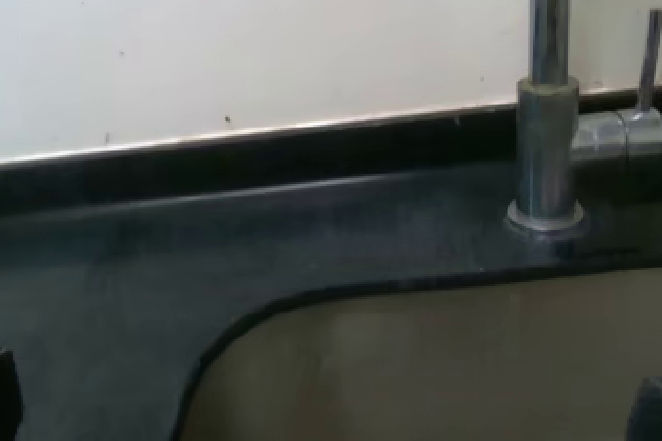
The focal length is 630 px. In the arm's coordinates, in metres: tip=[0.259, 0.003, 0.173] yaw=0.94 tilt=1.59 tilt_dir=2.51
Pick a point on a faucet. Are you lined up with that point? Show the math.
Faucet: pixel (563, 139)
Where the gripper would land, going straight down: below the picture
Error right in the picture ~ 0.126 m
Error up in the picture ~ 0.288 m
Picture right, in the arm's axes = (cos(yaw), sin(yaw)) = (cos(0.94), sin(0.94)) = (0.590, 0.808)
Picture up, in the arm's axes = (-sin(yaw), cos(yaw)) = (-0.808, 0.590)
Move = error right * picture right + error up * picture up = 0.126 * (0.590, 0.808) + 0.288 * (-0.808, 0.590) = (-0.158, 0.272) m
Goal = tip + move = (0.259, 0.003) + (-0.158, 0.272) = (0.101, 0.275) m
Length of the move = sqrt((-0.158)**2 + 0.272**2) = 0.315 m
Lined up (within 0.02 m)? 0.315 >= 0.02, so no
